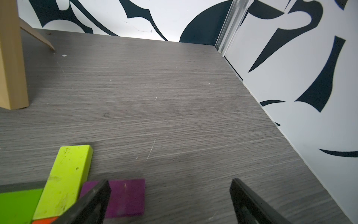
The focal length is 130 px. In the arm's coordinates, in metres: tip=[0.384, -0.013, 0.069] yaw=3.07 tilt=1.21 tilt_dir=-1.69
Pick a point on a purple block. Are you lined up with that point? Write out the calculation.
Purple block: at (128, 198)
Going straight down, the gripper lands at: (167, 199)
Error right in the picture ≈ -0.039 m
Error up in the picture ≈ -0.002 m
Picture right, in the arm's axes = (cos(yaw), sin(yaw)) = (cos(3.07), sin(3.07)) = (-0.997, 0.072)
Picture up, in the arm's axes = (-sin(yaw), cos(yaw)) = (-0.072, -0.997)
Move = error right × picture right + error up × picture up = -0.039 × (-0.997, 0.072) + (-0.002) × (-0.072, -0.997) = (0.039, -0.001) m
New position = tip + move = (0.384, -0.013) + (0.039, -0.001) = (0.423, -0.014) m
Distance to move = √(0.039² + (-0.001)²) = 0.039 m
Lined up (within 0.02 m)? 0.039 ≥ 0.02, so no
